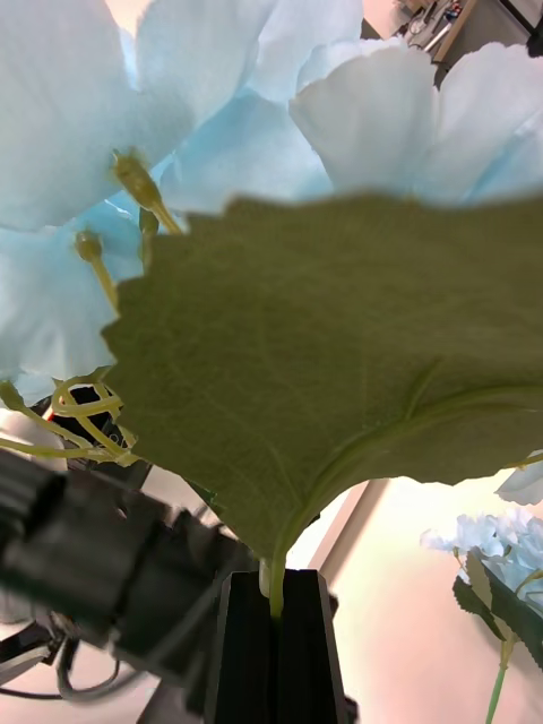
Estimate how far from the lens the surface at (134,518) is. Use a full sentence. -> Measured from the camera, the surface at (134,518) is 25.1 centimetres away.
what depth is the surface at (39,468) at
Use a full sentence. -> In camera coordinates, the surface at (39,468) has a depth of 24.6 centimetres.
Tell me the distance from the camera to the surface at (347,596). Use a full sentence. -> Relative to the camera, the surface at (347,596) sits at a depth of 56.3 centimetres.
